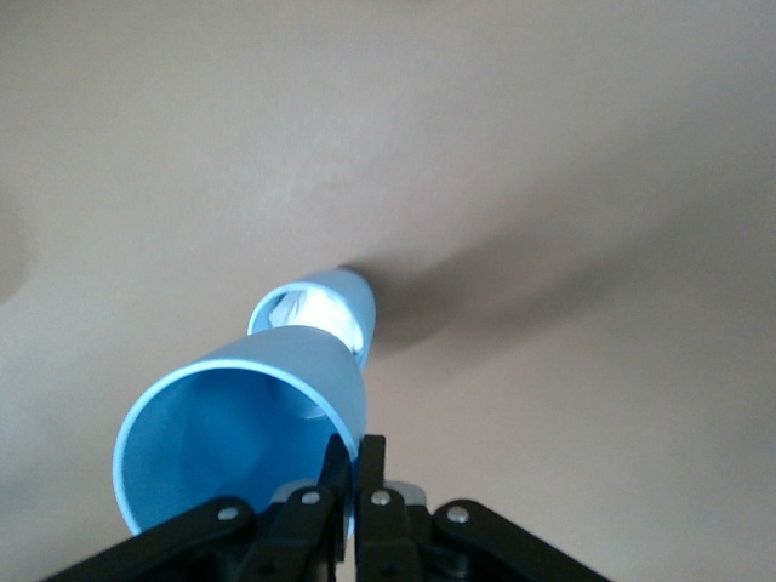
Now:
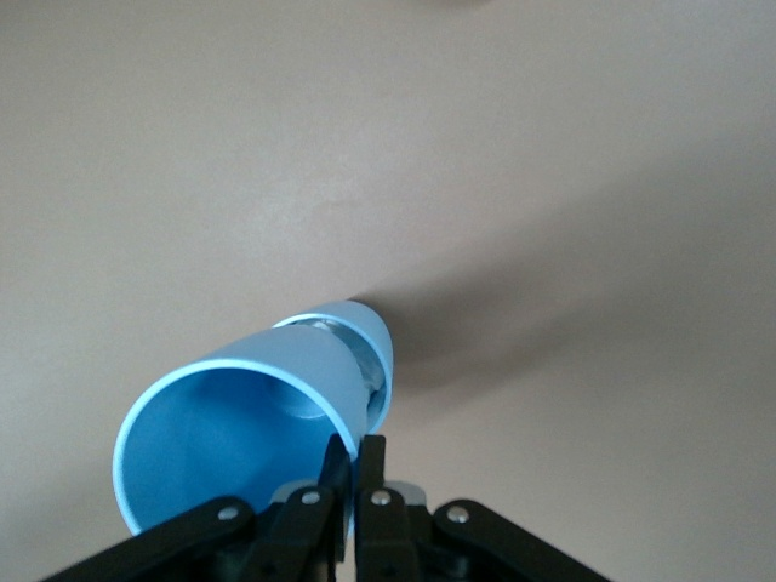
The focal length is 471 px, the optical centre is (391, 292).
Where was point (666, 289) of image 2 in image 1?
[629, 252]
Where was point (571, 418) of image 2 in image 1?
[546, 369]
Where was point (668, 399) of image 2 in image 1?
[632, 350]
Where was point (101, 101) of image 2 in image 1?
[117, 98]
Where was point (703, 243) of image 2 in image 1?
[663, 210]
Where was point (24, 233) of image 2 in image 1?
[60, 220]
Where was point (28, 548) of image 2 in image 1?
[88, 486]
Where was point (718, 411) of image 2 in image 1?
[676, 359]
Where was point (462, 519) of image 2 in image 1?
on the gripper
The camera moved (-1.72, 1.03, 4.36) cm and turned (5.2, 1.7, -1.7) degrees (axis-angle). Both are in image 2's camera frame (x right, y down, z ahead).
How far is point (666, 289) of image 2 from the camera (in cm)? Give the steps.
Same point in image 1: (629, 252)
Lens distortion: small
Without the rotation = (629, 252) rotated by (-5.2, -1.7, 1.7) degrees = (611, 302)
Shift in x = 611 − 666 = -55 px
Pixels from centre = 611 − 391 = 220 px
Depth = (focal length × move right − pixels from centre × move ahead) ÷ shift = (471 × (-1.72) − 220 × 4.36) ÷ (-55) = (-810.12 − 959.2) ÷ (-55) = -1769.32 ÷ (-55) = 32.2 cm
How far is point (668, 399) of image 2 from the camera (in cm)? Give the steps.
Same point in image 1: (632, 350)
Lens distortion: small
Without the rotation = (632, 350) rotated by (-5.2, -1.7, 1.7) degrees = (616, 400)
Shift in x = 616 − 668 = -52 px
Pixels from centre = 616 − 391 = 225 px
Depth = (focal length × move right − pixels from centre × move ahead) ÷ shift = (471 × (-1.72) − 225 × 4.36) ÷ (-52) = (-810.12 − 981) ÷ (-52) = -1791.12 ÷ (-52) = 34.4 cm
